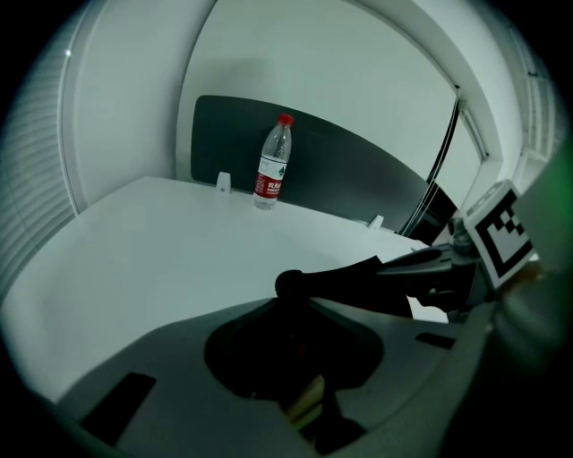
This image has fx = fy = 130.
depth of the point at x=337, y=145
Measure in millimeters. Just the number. 308
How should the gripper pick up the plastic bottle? Grip it gently around the middle, keeping it upright.
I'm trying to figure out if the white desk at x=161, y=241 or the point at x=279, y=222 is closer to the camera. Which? white desk at x=161, y=241
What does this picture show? A wide-angle view from a gripper shows a clear plastic bottle standing on a white table in front of a dark panel, with a black-and-white marker on the right.
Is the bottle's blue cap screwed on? The cap is on, but it's red.
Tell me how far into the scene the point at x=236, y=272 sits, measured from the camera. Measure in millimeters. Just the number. 184
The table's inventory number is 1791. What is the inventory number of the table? It's 1791.
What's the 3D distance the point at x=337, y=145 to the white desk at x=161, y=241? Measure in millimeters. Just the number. 441
